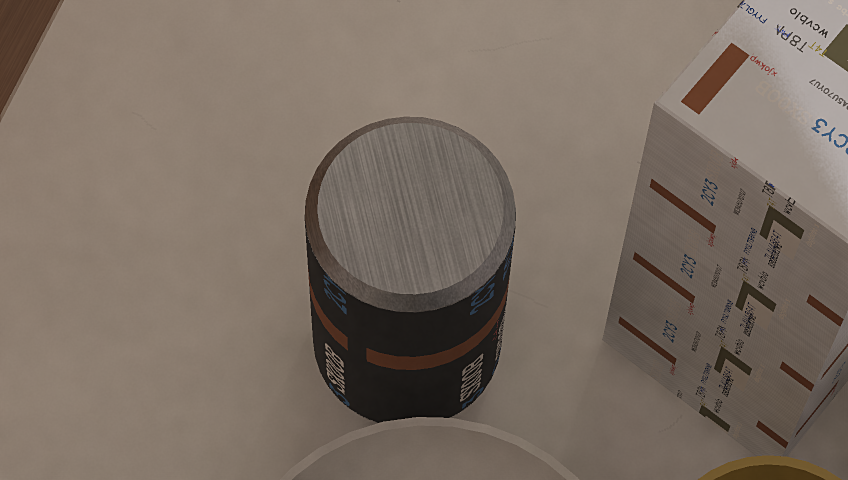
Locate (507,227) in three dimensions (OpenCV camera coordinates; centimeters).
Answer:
(2.6, -0.4, 84.2)

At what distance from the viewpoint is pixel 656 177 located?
813 millimetres

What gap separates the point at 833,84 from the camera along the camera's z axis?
77.6 centimetres

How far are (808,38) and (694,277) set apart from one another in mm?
104

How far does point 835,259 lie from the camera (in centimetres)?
77.2

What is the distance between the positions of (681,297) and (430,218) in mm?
91

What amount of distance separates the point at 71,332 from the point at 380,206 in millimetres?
164

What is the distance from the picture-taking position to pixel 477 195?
33.23 inches

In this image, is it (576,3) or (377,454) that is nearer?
(377,454)

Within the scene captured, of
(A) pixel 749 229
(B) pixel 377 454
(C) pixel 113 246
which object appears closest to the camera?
(A) pixel 749 229

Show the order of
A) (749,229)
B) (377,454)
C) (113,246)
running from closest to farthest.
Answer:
(749,229), (377,454), (113,246)

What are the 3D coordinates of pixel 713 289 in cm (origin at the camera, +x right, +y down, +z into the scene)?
(9.1, 1.6, 85.1)

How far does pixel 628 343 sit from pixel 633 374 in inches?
0.64

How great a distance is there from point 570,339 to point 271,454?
113 mm

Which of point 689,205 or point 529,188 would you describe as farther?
point 529,188

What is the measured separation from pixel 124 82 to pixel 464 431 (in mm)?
196

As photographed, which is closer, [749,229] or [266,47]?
[749,229]

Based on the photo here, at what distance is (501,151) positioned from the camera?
98.4 centimetres

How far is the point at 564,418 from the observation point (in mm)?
945

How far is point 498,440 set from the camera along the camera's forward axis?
89.9 centimetres

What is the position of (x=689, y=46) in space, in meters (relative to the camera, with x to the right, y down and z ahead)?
(0.098, -0.071, 1.001)

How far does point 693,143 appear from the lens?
0.777m

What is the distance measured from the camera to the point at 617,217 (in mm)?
974
